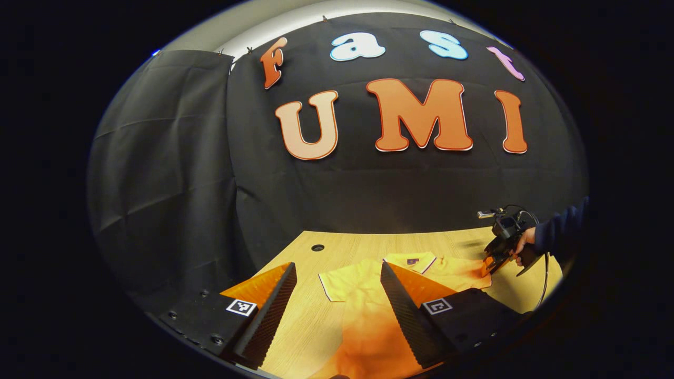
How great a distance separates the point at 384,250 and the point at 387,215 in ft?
0.55

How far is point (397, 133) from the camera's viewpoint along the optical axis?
533 mm

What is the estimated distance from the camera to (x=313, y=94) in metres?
0.59

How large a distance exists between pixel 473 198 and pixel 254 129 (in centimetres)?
102.1

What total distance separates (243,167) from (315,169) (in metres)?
0.36

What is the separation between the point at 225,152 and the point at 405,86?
0.83 m

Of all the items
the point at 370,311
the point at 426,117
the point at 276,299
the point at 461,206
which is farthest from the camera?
the point at 461,206

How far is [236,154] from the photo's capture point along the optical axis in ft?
2.27

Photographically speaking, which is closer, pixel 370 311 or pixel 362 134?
pixel 370 311

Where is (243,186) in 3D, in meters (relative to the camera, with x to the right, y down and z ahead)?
(-0.454, -0.036, 0.732)

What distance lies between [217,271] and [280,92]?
1.01 m

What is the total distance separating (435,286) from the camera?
9.0cm

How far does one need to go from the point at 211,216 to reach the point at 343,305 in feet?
2.15

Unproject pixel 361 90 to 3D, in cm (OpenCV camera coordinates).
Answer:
(9.4, -43.4, 52.0)

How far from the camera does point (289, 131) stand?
0.68 m

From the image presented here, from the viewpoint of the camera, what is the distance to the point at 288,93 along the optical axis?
62.2cm

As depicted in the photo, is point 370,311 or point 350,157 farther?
point 350,157

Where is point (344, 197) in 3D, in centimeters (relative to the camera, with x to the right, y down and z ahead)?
(3.5, 2.5, 71.6)

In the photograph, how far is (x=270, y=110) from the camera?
2.227ft

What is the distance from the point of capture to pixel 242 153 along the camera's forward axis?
69.6 centimetres

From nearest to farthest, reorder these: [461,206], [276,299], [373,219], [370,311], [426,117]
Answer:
[276,299] → [370,311] → [426,117] → [461,206] → [373,219]

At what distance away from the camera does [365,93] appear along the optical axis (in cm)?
51.9

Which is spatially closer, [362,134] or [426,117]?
[426,117]
